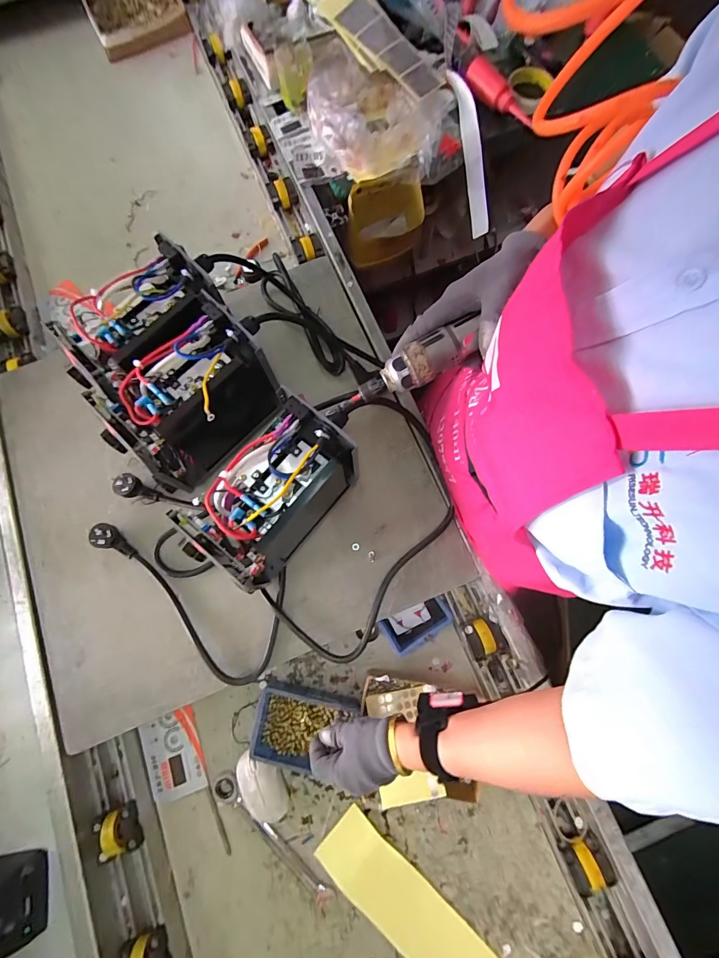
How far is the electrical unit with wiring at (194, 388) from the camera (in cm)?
52.7
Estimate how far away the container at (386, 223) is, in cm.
76.2
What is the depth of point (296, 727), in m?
0.53
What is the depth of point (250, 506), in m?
0.43
